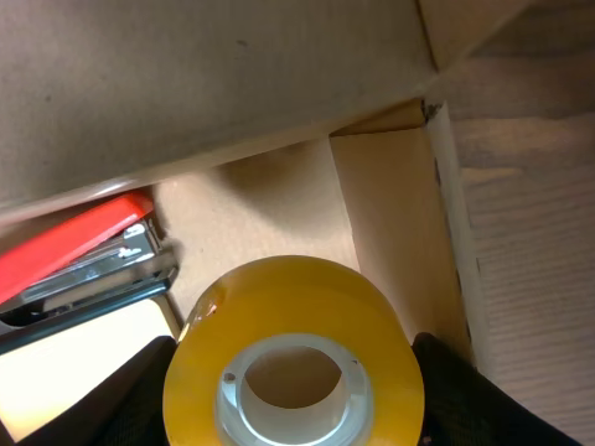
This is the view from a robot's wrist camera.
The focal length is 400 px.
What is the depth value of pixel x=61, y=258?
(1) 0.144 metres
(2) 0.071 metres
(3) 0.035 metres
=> 1
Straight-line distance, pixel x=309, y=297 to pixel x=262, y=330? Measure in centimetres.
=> 1.0 centimetres
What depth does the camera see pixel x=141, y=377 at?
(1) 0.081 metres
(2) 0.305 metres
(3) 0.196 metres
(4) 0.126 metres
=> 1
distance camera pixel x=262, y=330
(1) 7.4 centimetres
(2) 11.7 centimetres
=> 1
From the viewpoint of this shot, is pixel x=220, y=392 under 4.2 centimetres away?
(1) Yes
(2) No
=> 2
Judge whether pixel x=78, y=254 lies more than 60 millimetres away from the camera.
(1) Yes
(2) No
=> 1
